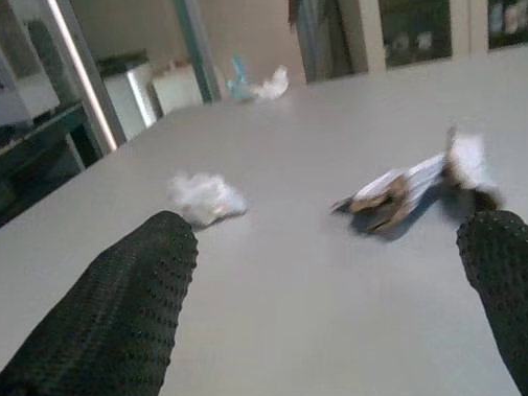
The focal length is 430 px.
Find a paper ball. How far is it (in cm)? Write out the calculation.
Pixel: (206, 196)
Edges: (170, 199), (244, 199)
Apparent size = 244 - 170 = 74 px
Physical size ≈ 6.3 cm
Distance from the camera = focal length × physical size / apparent size = 430 × 6.3 / 74 = 36.6 cm
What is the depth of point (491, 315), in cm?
9.1
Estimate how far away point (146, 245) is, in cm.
7.9
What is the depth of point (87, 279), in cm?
6.9
